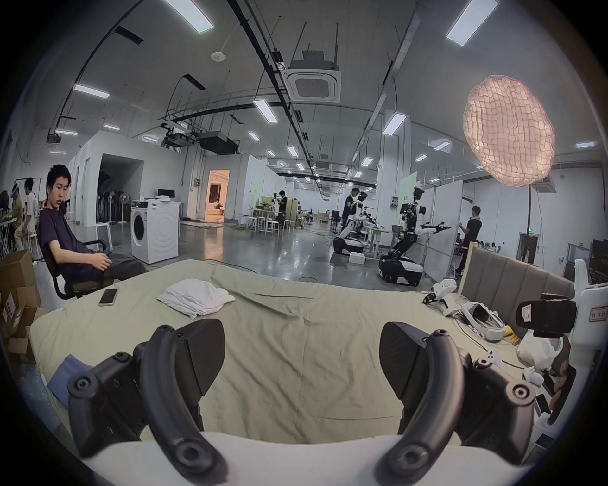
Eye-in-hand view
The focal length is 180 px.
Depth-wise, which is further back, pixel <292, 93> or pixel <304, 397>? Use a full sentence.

Of pixel <292, 93> and pixel <304, 397>, the more remote from the camera is pixel <292, 93>.

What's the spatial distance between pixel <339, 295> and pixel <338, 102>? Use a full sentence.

Taking depth into account, pixel <339, 295> and pixel <338, 102> are 3.80 m apart.

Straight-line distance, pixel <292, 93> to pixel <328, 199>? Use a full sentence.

In the real scene, pixel <292, 93> and pixel <328, 199> are separated by 4.58 m, point to point.

